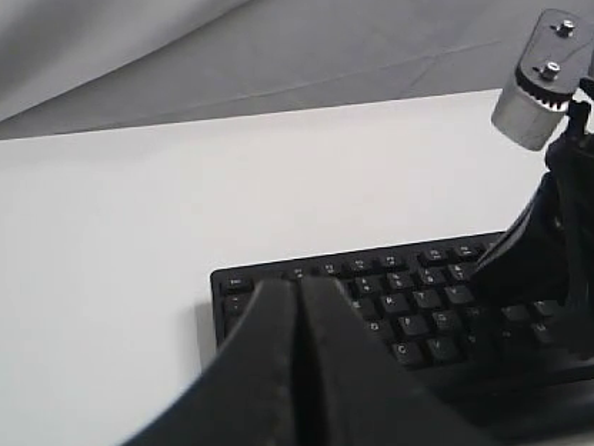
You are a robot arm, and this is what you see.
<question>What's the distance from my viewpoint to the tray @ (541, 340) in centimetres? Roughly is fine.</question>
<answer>no tray in this image</answer>
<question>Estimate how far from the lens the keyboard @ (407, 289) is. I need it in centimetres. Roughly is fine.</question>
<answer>around 39 centimetres</answer>
